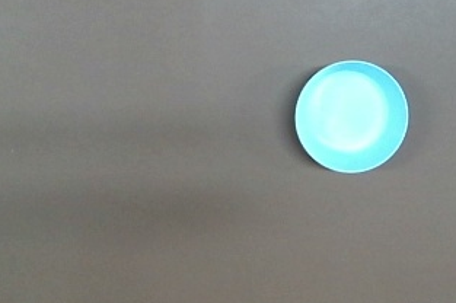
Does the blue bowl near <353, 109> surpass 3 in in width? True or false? True.
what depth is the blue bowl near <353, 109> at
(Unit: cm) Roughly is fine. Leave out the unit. 63
